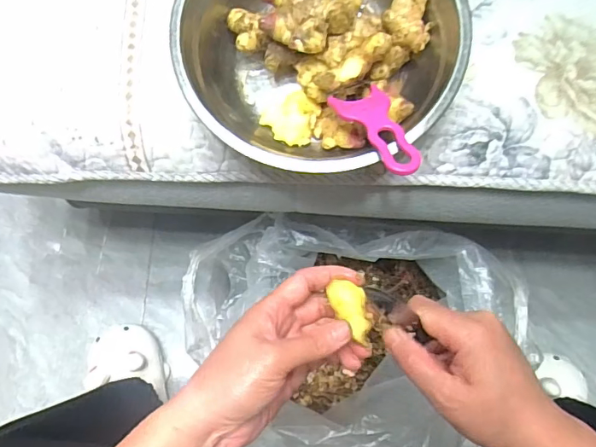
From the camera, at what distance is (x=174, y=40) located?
0.37m

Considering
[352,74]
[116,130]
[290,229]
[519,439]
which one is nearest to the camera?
[519,439]

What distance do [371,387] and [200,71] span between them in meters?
0.49

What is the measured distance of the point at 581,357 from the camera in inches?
30.15

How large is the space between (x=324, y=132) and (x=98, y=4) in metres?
0.24

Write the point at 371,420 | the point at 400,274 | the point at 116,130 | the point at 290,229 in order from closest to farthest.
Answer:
the point at 116,130, the point at 371,420, the point at 290,229, the point at 400,274

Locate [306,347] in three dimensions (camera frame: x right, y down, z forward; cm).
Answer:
(0.5, 8.0, 30.7)

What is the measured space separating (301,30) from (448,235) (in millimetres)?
341

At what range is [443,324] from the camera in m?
0.31

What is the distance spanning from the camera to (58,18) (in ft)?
1.42

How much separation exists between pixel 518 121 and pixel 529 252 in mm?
445

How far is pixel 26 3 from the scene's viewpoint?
43.5 cm

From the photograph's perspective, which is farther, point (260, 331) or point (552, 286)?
point (552, 286)

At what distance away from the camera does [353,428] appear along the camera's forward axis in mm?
512

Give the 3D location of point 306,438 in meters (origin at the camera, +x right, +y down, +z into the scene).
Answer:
(0.009, 0.231, 0.513)

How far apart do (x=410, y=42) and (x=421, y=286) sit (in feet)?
1.50

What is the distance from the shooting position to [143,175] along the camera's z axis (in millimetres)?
444

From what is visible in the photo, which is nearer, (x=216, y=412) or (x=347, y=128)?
(x=216, y=412)

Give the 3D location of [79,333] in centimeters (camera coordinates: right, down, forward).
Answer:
(-35.5, 18.0, 77.7)

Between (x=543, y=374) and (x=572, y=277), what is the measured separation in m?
0.18

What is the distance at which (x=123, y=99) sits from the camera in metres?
0.42

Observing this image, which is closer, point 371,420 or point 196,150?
point 196,150

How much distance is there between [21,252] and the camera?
0.81 m
